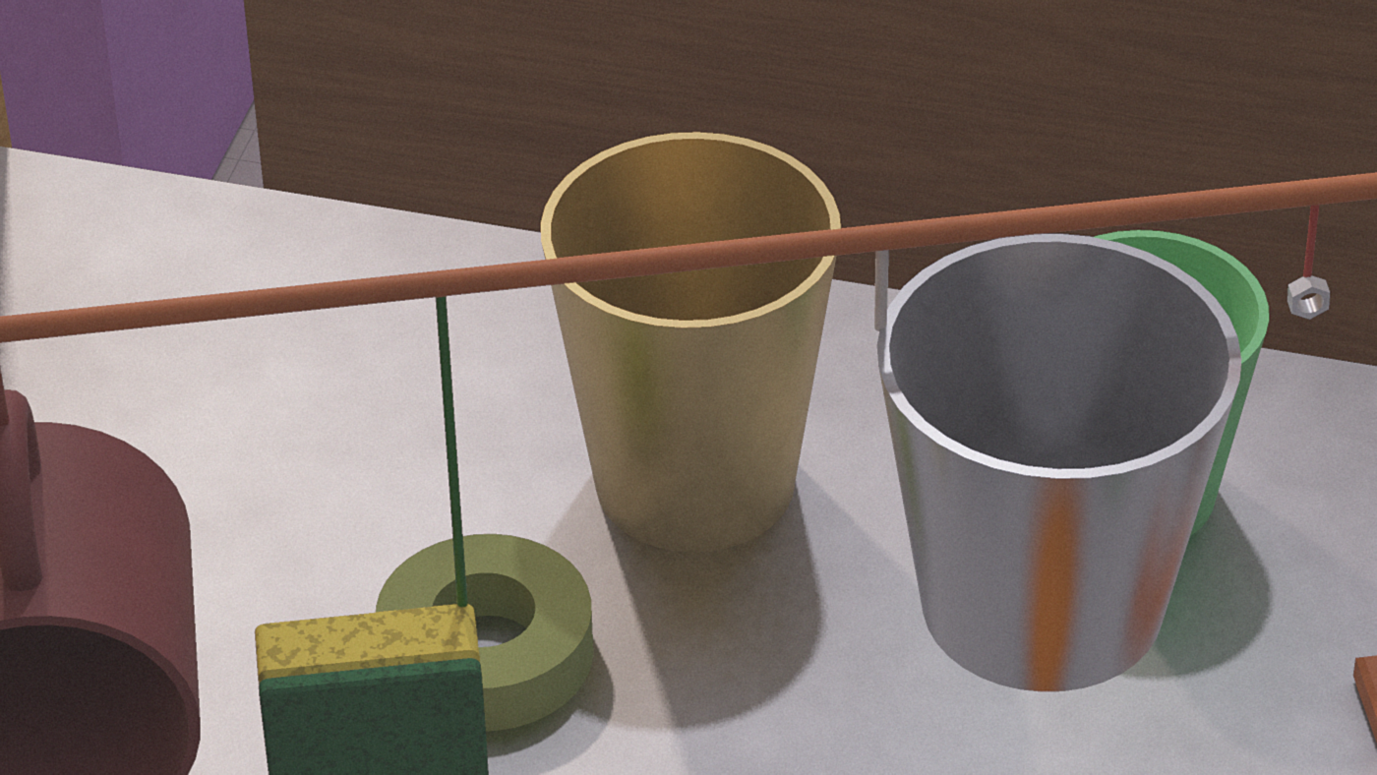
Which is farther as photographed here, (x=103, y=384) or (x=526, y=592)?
(x=103, y=384)

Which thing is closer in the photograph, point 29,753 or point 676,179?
point 29,753

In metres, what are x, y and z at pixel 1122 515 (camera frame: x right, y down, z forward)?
(0.107, 0.032, 1.055)

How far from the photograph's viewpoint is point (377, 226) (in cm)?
148.2

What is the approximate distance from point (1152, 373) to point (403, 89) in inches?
30.56

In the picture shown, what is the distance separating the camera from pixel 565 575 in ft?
4.36

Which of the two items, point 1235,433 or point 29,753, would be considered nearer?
point 29,753

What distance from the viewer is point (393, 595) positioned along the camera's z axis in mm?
1323

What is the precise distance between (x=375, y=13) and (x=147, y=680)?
0.71 meters

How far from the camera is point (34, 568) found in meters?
1.06

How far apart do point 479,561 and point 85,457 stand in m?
0.24

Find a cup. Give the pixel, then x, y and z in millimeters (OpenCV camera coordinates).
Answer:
(691, 387), at (1, 0, 1301)

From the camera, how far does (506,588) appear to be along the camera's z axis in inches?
52.48

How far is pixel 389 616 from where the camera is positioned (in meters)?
1.12

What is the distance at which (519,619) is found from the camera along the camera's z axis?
1.34 meters

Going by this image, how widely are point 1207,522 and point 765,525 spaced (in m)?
0.14

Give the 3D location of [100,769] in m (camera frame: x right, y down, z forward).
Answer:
(-0.154, 0.100, 1.124)

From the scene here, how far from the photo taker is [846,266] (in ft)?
6.04

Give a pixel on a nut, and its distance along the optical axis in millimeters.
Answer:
(1311, 304), 1095 millimeters
